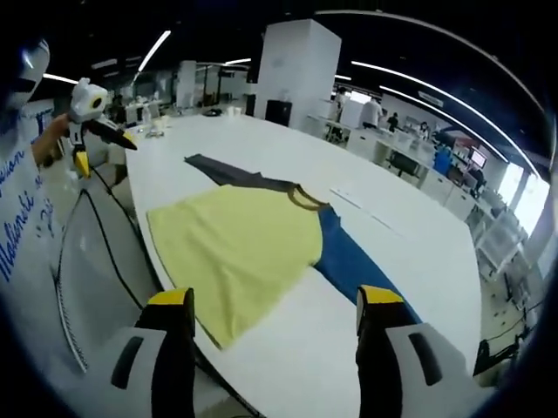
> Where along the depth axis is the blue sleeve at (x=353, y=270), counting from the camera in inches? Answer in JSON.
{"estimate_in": 13.9}
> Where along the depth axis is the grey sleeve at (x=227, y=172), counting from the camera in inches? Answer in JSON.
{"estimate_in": 24.0}
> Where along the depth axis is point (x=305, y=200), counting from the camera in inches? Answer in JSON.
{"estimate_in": 21.2}
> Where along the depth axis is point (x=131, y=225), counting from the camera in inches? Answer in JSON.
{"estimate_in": 13.7}
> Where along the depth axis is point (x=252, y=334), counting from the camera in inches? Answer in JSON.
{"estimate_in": 9.0}
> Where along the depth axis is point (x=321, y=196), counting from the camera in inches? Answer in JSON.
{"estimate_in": 22.9}
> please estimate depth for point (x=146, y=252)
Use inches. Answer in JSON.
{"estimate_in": 12.7}
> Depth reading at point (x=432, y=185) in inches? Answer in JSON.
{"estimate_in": 63.3}
